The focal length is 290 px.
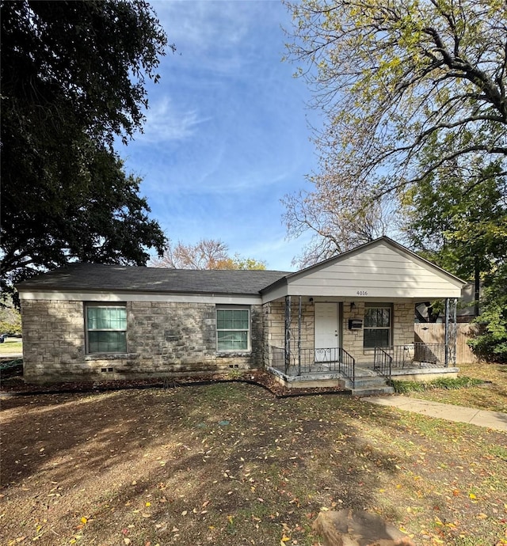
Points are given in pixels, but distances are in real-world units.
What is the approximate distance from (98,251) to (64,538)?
1434 cm

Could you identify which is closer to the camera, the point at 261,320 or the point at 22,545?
the point at 22,545

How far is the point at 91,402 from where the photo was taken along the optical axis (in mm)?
6680

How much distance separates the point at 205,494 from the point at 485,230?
41.8 feet

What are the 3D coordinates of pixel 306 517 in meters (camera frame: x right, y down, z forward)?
(0.53, 2.43, 2.89)

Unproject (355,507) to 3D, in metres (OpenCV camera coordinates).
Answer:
(1.06, 2.44, 3.03)

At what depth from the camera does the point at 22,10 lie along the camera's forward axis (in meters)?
4.58

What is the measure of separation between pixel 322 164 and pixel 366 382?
5944 mm

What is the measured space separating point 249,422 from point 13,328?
28.3 meters

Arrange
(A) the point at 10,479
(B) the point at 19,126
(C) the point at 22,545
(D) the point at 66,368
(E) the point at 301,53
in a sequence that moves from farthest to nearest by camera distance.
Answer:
1. (D) the point at 66,368
2. (E) the point at 301,53
3. (B) the point at 19,126
4. (A) the point at 10,479
5. (C) the point at 22,545

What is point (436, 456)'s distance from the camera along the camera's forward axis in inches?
165

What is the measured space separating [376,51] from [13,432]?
10.3 metres

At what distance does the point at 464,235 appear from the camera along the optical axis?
11008mm

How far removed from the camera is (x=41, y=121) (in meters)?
5.36

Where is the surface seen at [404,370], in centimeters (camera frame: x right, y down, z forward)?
(442, 286, 854)

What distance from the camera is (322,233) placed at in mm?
18531

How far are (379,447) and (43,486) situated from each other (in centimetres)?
451

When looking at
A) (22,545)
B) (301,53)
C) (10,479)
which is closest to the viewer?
(22,545)

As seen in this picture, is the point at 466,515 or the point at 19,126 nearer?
the point at 466,515

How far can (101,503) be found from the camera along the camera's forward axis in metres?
3.08

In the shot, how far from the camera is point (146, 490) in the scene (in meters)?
3.32

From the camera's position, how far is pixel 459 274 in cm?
1385

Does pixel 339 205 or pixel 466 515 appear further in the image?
pixel 339 205
